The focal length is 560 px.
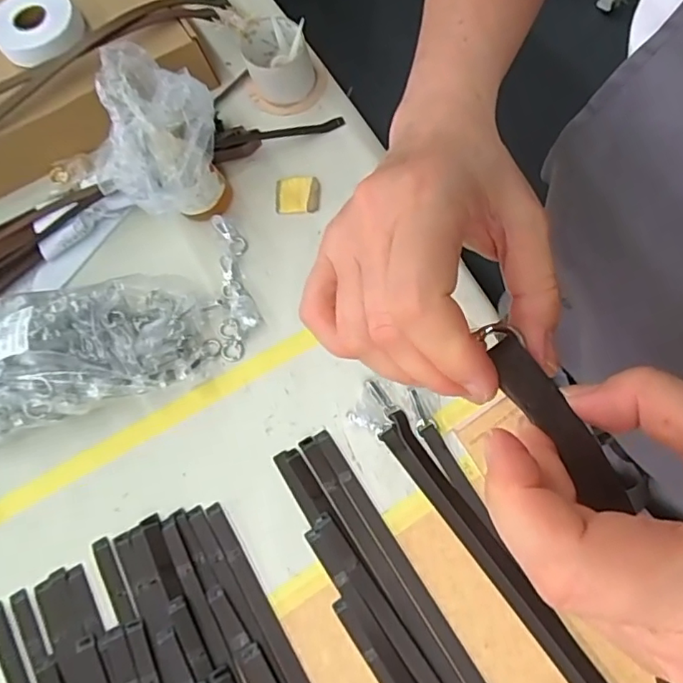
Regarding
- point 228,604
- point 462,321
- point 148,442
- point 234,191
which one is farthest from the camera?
point 234,191

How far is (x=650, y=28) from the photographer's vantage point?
0.190m

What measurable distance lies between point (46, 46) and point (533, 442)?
0.762 m

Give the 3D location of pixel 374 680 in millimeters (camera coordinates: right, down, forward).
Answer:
(38, 305, 531)

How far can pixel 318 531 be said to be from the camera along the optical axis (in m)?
0.570

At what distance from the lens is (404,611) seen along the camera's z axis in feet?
1.780

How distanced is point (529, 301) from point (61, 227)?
640 mm

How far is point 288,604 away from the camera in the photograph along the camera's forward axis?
564mm

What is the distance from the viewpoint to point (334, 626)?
551 millimetres

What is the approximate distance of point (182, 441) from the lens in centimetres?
63.3

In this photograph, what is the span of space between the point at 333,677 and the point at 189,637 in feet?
0.451

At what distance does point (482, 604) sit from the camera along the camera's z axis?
1.732ft

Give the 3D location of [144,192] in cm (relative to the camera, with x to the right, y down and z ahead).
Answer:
(-18.8, -15.3, 58.9)

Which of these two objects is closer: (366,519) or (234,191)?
(366,519)

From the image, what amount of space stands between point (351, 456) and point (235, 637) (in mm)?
190

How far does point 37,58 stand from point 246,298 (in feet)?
1.257

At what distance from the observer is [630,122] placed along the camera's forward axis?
0.209 meters

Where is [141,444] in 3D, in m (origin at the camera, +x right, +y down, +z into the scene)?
(-0.199, 0.103, 0.639)

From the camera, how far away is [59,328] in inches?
23.56

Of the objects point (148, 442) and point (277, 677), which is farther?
point (148, 442)

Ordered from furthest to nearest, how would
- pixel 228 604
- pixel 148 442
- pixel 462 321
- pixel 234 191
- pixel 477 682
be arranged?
pixel 234 191, pixel 148 442, pixel 228 604, pixel 477 682, pixel 462 321

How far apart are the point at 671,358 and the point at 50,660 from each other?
614 millimetres

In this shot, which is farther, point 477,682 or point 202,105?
point 202,105
